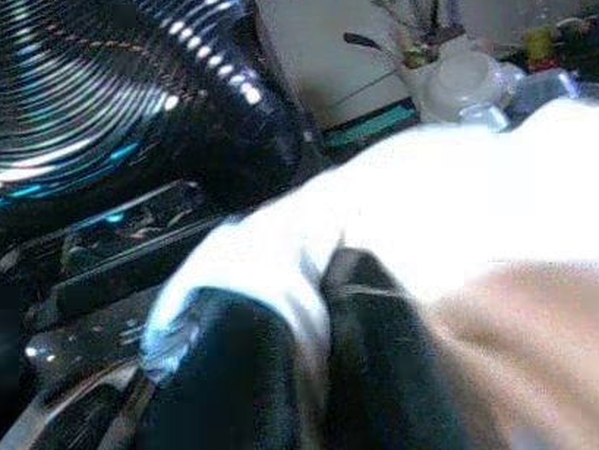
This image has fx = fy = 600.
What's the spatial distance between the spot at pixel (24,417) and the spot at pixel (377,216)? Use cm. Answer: 10.2
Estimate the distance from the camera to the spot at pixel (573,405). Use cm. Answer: 7.8
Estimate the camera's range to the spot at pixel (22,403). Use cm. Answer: 14.1
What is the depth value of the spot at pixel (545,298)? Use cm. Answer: 9.5
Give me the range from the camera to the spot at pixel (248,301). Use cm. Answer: 7.3
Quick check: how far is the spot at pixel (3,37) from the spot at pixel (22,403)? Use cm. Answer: 64.0
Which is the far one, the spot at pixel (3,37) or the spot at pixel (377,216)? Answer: spot at pixel (3,37)
